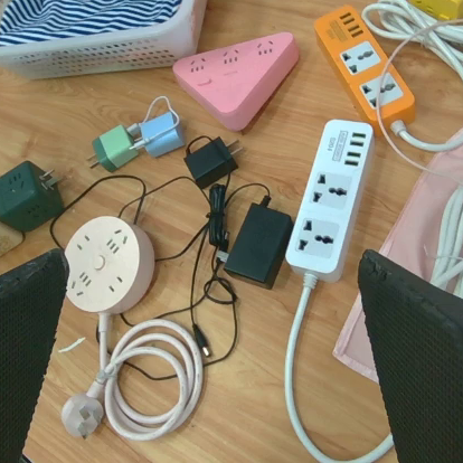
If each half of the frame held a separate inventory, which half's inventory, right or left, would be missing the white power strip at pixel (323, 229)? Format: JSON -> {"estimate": "left"}
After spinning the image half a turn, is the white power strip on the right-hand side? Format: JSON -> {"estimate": "no"}
